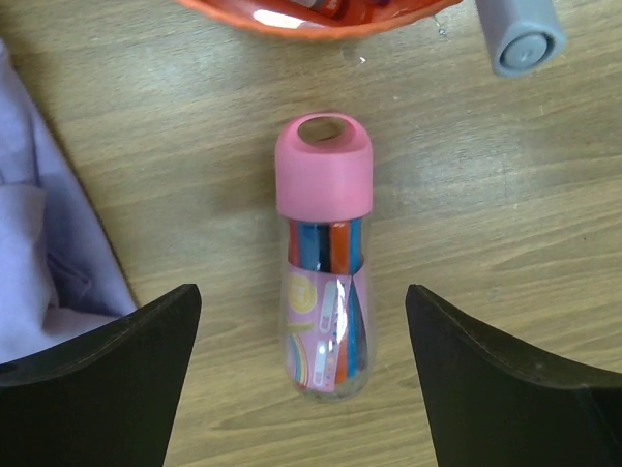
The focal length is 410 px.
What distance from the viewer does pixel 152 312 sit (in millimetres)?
114

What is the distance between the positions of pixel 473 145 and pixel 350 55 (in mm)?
75

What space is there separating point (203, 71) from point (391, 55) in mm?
85

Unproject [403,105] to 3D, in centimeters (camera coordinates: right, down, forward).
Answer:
(4.4, -6.1, 19.2)

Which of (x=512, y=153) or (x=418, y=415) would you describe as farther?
(x=418, y=415)

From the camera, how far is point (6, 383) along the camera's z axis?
0.064m

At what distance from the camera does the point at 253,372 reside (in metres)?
0.242

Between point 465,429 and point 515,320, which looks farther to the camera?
point 515,320

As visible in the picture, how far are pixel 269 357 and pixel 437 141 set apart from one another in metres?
0.153

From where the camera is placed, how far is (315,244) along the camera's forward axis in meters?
0.174

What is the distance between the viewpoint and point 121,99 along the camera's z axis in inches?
7.24

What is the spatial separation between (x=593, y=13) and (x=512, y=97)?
48mm

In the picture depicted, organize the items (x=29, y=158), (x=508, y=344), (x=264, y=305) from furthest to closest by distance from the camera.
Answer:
(x=264, y=305) > (x=29, y=158) > (x=508, y=344)

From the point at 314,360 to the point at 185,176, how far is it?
0.352 ft

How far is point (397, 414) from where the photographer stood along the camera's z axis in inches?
10.32

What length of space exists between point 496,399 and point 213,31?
17.4 cm

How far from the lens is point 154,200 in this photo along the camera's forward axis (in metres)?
0.201

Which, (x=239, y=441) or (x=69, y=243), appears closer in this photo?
(x=69, y=243)

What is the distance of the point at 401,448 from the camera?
0.273m

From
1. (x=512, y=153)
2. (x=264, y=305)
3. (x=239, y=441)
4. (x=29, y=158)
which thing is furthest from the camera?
(x=239, y=441)

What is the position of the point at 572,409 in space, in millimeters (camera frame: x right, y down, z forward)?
(35, 23, 52)

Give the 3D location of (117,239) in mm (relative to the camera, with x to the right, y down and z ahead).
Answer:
(-99, 3, 207)

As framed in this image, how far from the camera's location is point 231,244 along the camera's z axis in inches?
8.35
